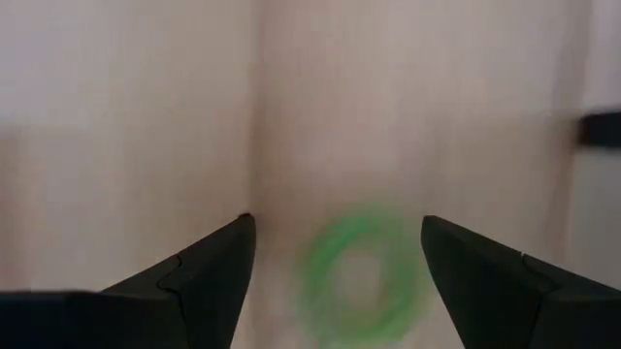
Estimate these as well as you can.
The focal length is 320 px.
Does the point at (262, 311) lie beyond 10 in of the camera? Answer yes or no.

No

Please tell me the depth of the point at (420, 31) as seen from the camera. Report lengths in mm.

I'd estimate 110 mm.

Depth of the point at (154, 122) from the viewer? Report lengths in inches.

3.9 in or so.

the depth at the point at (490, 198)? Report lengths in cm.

Maybe 12.4 cm.

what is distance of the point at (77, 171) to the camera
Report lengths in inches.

Roughly 3.8 in from the viewpoint.

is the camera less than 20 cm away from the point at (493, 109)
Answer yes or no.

Yes

